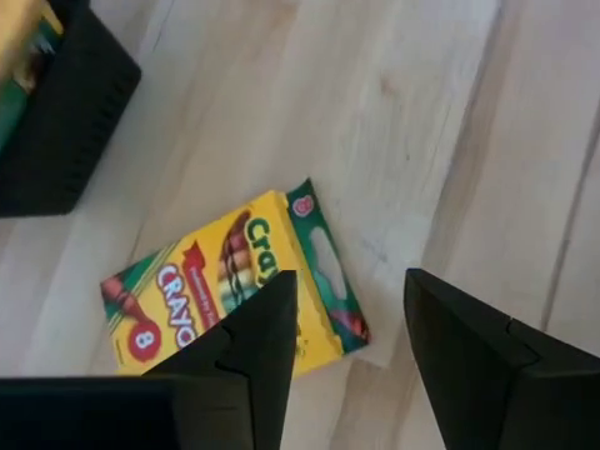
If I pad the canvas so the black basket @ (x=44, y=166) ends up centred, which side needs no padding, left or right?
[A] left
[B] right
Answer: B
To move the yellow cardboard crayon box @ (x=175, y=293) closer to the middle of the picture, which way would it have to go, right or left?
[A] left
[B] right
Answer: B
